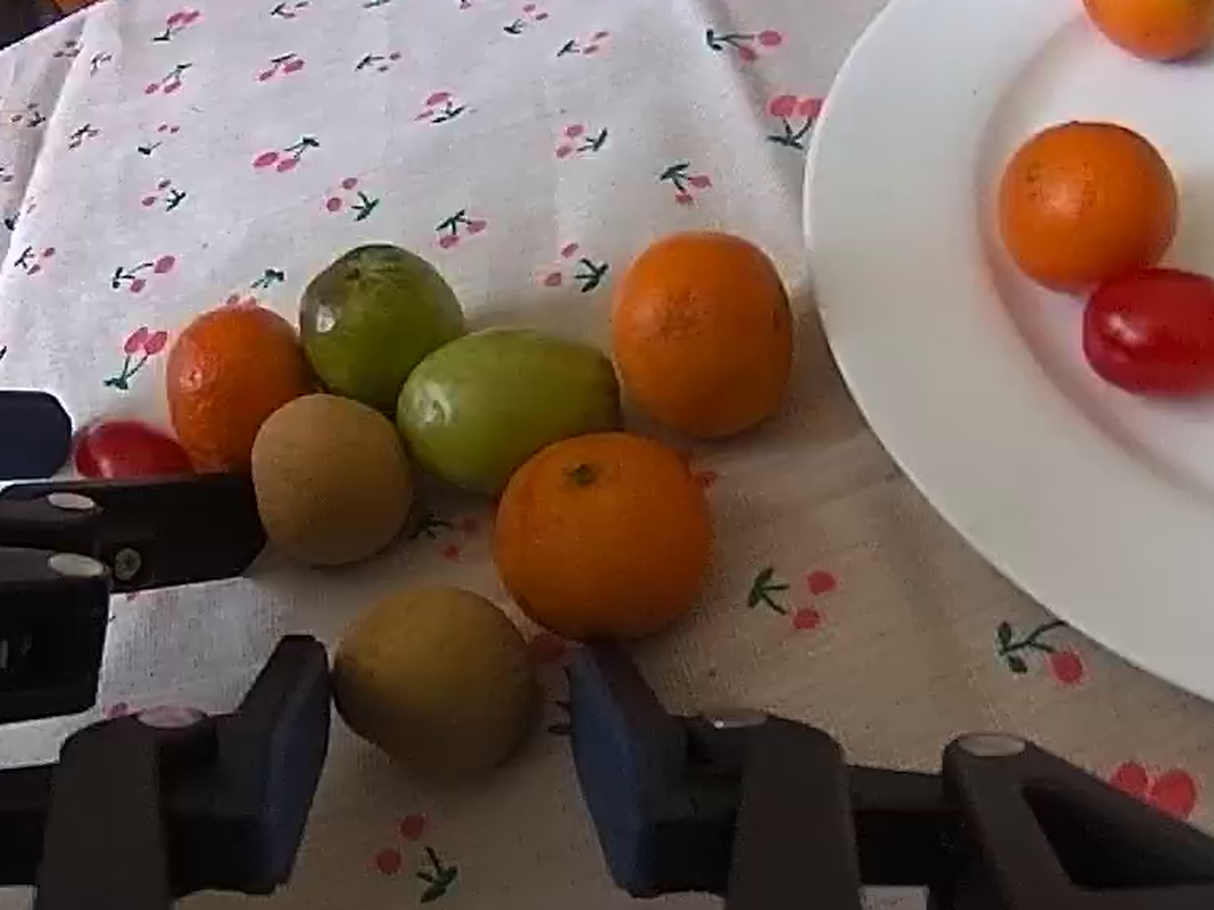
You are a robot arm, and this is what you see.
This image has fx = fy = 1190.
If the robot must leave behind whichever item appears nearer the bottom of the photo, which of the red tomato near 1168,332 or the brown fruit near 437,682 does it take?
The red tomato.
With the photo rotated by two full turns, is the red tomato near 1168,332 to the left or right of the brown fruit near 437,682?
Right.
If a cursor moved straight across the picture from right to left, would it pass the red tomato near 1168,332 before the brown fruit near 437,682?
Yes.
